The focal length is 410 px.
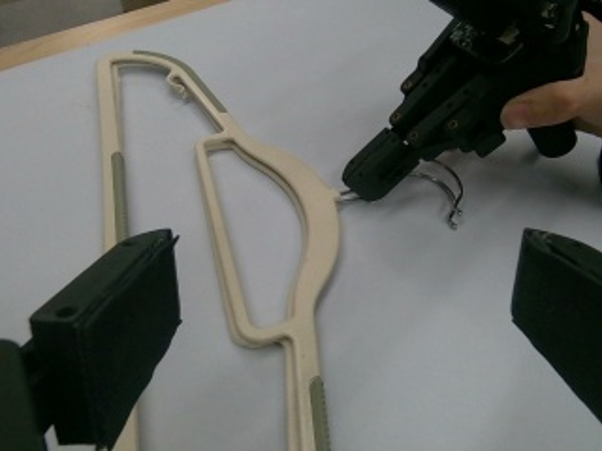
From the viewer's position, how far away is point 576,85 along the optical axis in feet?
0.652

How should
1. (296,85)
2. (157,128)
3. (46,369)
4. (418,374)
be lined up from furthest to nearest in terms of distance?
(296,85), (157,128), (418,374), (46,369)

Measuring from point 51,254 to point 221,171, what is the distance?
0.108 meters

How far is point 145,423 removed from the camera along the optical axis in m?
0.164

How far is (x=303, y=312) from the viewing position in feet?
0.639

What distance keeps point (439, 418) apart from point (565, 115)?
160 mm

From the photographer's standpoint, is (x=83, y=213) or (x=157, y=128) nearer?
(x=83, y=213)

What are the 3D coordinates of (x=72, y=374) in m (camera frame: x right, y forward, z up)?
(-0.036, 0.063, -0.023)

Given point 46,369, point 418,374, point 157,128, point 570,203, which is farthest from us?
point 157,128

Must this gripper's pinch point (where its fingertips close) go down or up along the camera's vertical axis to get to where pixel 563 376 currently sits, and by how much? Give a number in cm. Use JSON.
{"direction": "down", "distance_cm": 2.3}

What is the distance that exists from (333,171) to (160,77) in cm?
18.0

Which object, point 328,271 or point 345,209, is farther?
point 345,209

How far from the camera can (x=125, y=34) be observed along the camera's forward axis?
39.4 cm

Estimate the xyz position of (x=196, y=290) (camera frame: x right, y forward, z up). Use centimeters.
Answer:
(-5.3, 20.6, -3.3)

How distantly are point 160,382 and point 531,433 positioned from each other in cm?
15.6

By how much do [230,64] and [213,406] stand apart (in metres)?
0.293

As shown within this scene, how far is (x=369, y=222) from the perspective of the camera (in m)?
0.242

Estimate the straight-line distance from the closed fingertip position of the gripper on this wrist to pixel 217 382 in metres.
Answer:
0.098

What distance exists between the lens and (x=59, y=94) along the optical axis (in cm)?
32.0

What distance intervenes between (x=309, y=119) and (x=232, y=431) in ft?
0.733

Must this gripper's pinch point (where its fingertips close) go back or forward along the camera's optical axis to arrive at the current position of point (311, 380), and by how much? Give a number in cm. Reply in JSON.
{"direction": "forward", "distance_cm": 5.8}

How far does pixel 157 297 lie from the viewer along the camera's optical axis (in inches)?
3.31

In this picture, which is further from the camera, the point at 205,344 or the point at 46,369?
the point at 205,344

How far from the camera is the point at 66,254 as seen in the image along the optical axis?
0.715 feet

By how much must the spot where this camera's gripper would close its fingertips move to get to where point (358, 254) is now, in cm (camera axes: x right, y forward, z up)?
(2.1, 11.2, -0.9)

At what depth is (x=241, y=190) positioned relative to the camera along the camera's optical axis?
0.840 ft

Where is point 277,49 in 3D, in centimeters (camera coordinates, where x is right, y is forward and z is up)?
(-2.2, 38.6, 16.7)
